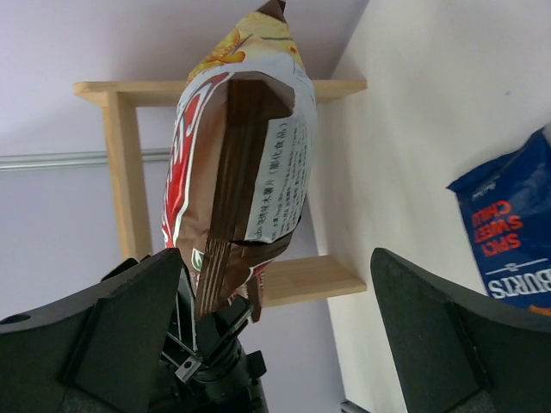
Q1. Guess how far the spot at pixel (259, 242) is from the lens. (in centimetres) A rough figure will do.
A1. Approx. 18 cm

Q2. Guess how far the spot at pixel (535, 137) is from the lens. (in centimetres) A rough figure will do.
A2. Approx. 29 cm

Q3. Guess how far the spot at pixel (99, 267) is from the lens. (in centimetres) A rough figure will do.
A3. Approx. 85 cm

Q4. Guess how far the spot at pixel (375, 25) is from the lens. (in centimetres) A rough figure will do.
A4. Approx. 55 cm

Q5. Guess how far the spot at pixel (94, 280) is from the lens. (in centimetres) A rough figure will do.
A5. Approx. 84 cm

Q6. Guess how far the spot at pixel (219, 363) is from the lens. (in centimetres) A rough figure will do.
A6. Approx. 31 cm

